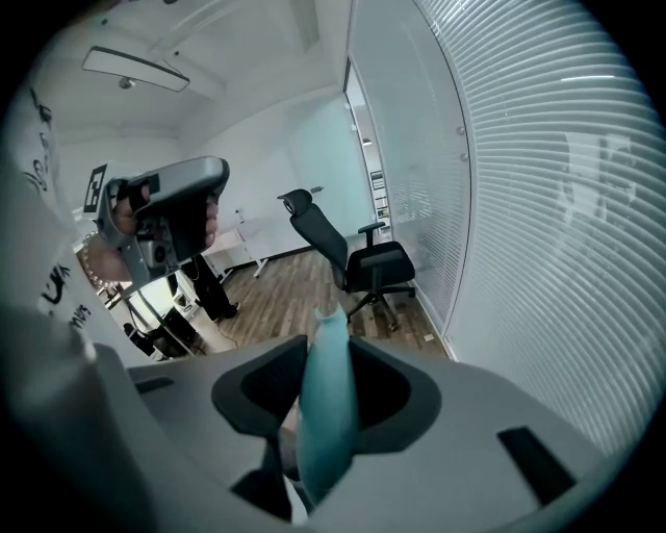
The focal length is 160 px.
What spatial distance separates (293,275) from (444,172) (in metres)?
2.162

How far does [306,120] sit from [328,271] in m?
2.319

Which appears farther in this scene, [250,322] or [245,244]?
[245,244]

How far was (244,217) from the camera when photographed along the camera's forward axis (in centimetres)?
259.2

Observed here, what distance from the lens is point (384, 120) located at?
3.136ft

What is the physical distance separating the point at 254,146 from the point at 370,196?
209.1 centimetres

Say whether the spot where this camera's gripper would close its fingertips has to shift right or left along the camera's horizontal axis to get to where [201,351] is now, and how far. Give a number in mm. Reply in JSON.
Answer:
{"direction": "left", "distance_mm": 1504}

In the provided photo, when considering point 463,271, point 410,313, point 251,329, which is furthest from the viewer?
point 251,329

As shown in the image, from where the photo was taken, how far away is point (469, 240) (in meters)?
0.547

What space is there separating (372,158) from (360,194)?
0.622 m

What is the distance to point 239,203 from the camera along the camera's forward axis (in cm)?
247.1

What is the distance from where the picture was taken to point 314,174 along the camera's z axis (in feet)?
7.457

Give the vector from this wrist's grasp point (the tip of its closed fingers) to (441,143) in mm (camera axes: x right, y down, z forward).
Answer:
(490, -586, 405)

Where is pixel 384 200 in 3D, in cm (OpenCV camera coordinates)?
(94.8, -115.5, 272.2)

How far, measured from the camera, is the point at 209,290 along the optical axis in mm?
1596

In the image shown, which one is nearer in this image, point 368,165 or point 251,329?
point 251,329

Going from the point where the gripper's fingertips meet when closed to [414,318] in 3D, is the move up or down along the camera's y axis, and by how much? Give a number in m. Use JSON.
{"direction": "down", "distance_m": 0.404}

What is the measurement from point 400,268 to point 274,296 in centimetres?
162.1

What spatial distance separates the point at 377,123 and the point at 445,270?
4.485ft

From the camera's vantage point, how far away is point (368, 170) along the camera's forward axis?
7.316ft

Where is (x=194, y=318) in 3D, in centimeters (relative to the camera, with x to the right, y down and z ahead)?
(-225.9, 90.4, 194.8)

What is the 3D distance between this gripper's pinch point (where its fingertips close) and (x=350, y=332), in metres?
1.240

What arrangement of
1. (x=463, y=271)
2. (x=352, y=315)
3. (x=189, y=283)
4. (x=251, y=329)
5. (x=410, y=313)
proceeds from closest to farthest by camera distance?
1. (x=463, y=271)
2. (x=410, y=313)
3. (x=352, y=315)
4. (x=251, y=329)
5. (x=189, y=283)

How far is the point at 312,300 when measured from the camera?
1.725 metres

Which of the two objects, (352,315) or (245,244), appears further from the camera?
(245,244)

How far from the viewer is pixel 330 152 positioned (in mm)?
2112

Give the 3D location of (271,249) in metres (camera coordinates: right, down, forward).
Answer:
(-1.219, -0.253, 2.915)
